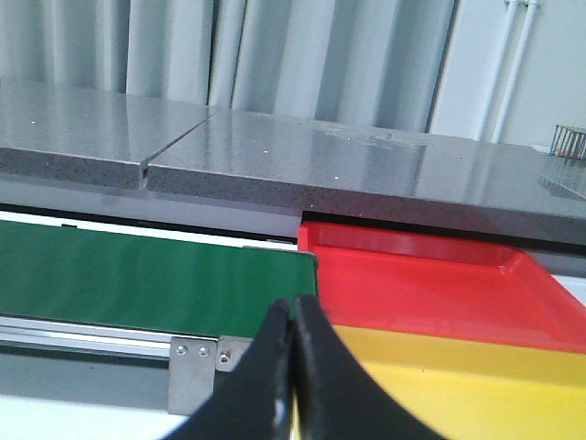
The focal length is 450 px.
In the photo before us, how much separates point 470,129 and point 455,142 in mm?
126

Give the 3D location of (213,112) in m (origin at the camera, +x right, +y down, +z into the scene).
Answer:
(-0.187, -0.237, 1.102)

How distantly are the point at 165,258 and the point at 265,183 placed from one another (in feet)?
0.73

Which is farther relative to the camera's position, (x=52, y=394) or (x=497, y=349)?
(x=497, y=349)

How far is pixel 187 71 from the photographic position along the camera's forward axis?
1.17 metres

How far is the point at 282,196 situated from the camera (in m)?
0.62

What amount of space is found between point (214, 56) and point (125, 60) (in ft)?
0.79

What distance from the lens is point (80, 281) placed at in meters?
0.37

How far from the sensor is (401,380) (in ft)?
1.32

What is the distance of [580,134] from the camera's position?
1.09 metres

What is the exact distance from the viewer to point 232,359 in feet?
1.06

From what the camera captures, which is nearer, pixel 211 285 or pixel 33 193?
pixel 211 285

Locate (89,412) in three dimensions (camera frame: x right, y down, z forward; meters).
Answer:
(-0.148, 0.149, 0.335)

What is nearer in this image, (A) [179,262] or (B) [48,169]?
(A) [179,262]

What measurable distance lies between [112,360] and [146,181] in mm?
293

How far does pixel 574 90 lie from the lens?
1.17 m

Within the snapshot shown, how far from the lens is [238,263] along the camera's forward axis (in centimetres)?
43.0
